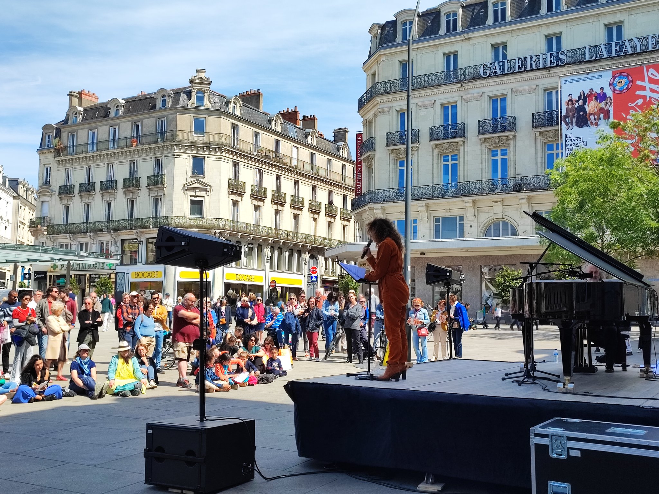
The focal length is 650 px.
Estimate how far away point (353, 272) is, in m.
8.500
